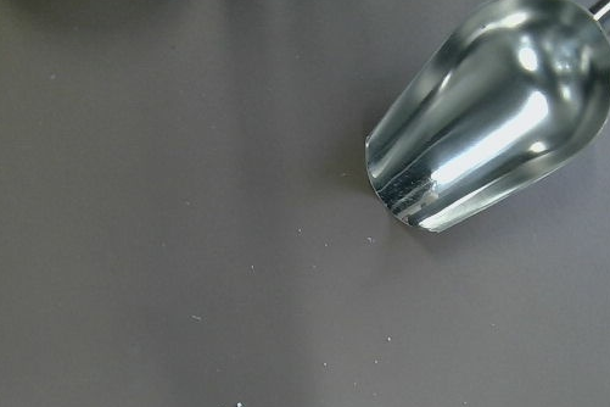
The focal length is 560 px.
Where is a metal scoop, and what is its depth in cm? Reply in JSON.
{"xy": [498, 104], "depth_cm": 32.0}
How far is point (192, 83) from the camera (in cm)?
34.9
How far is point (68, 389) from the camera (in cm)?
35.4
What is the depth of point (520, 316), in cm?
34.7
